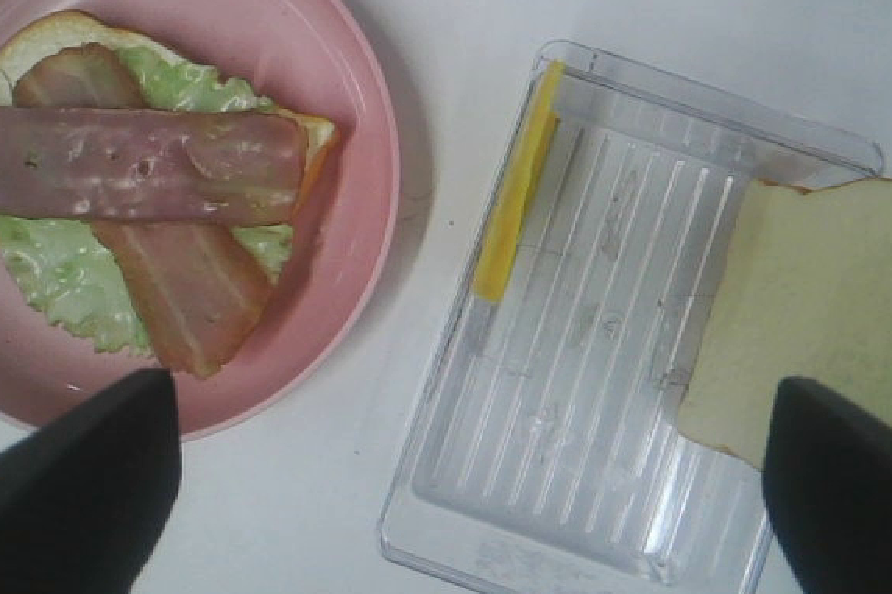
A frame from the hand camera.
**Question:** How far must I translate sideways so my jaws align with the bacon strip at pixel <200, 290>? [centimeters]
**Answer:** 10.1 centimetres to the left

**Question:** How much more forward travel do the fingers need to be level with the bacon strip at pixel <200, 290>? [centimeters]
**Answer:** 16.7 centimetres

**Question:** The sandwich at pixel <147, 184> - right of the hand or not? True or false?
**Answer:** false

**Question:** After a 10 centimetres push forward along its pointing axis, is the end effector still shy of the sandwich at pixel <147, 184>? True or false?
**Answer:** true

